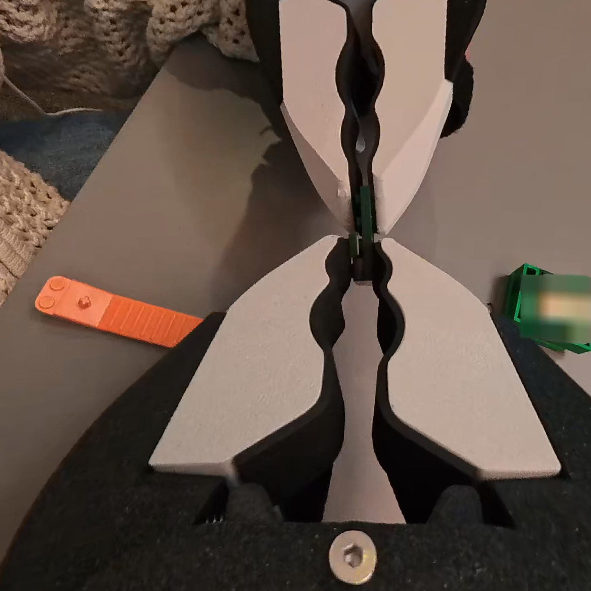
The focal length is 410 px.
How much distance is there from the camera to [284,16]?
0.493ft

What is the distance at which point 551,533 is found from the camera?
0.052 m

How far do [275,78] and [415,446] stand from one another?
13.7cm

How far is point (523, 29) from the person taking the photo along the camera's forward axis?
10.61 inches

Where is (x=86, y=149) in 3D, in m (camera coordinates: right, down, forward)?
(-0.140, -0.102, 0.305)

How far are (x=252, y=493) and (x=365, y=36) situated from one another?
0.174m

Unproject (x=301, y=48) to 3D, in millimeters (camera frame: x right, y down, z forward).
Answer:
(4, -91, 147)

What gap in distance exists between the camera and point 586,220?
216mm

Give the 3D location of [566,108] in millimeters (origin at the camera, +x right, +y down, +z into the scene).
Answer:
(186, -127, 245)

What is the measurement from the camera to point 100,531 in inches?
2.42

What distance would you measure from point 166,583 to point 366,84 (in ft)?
0.621

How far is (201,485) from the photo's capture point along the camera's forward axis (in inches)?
2.56

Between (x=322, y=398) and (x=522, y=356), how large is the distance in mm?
42

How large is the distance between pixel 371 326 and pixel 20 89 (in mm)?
326

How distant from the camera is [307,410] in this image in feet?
0.239

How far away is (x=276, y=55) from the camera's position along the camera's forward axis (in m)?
0.151

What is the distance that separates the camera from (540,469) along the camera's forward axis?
0.059m
